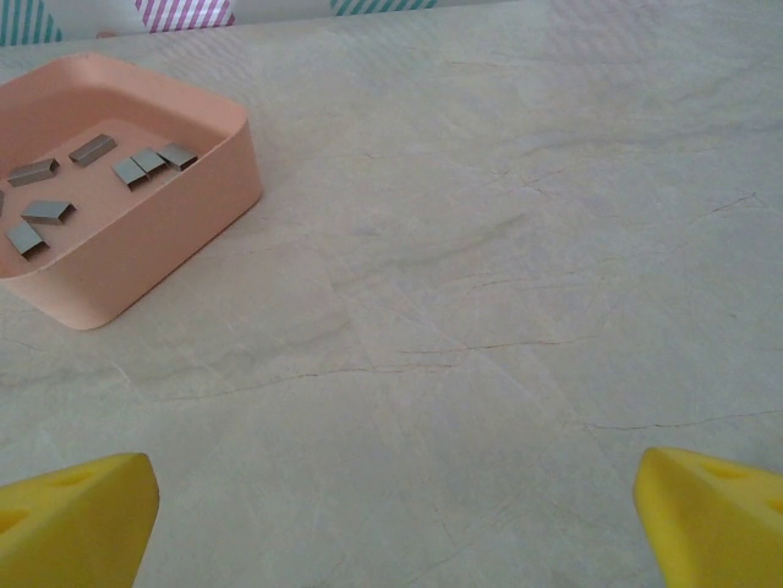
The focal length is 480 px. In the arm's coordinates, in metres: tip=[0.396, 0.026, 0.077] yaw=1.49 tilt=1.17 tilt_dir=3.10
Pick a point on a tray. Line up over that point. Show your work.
Tray: pixel (184, 232)
Going straight down, the gripper lands at: (416, 555)
Gap right in the image ≈ -0.100 m
Gap up in the image ≈ 0.131 m
Image right, in the arm's axes = (cos(yaw), sin(yaw)) = (cos(1.49), sin(1.49)) = (0.081, 0.997)
Image up, in the arm's axes = (-sin(yaw), cos(yaw)) = (-0.997, 0.081)
Move = gap right * image right + gap up * image up = -0.100 * (0.081, 0.997) + 0.131 * (-0.997, 0.081) = (-0.139, -0.089) m
New position = tip + move = (0.396, 0.026) + (-0.139, -0.089) = (0.257, -0.063) m
Length of the move = sqrt((-0.139)^2 + (-0.089)^2) = 0.165 m
Already lined up (within 0.02 m)? 0.165 >= 0.02, so no
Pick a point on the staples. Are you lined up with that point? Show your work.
Staples: pixel (135, 170)
Going straight down, the gripper lands at: (416, 555)
Gap right in the image ≈ -0.155 m
Gap up in the image ≈ 0.203 m
Image right, in the arm's axes = (cos(yaw), sin(yaw)) = (cos(1.49), sin(1.49)) = (0.081, 0.997)
Image up, in the arm's axes = (-sin(yaw), cos(yaw)) = (-0.997, 0.081)
Move = gap right * image right + gap up * image up = -0.155 * (0.081, 0.997) + 0.203 * (-0.997, 0.081) = (-0.215, -0.138) m
New position = tip + move = (0.396, 0.026) + (-0.215, -0.138) = (0.181, -0.112) m
Length of the move = sqrt((-0.215)^2 + (-0.138)^2) = 0.255 m
Lined up (within 0.02 m)? 0.255 >= 0.02, so no
